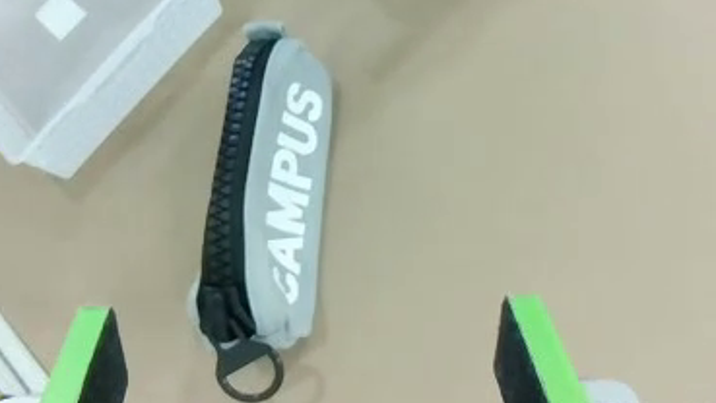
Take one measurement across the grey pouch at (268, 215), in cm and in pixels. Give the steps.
True size ≈ 24.8 cm
Endpoints: (235, 397), (301, 43)
Size in the image = √((301 - 235)² + (397 - 43)²) = 360 px
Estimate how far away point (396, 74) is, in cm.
52.3
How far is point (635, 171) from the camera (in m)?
0.449
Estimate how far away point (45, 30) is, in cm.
62.9
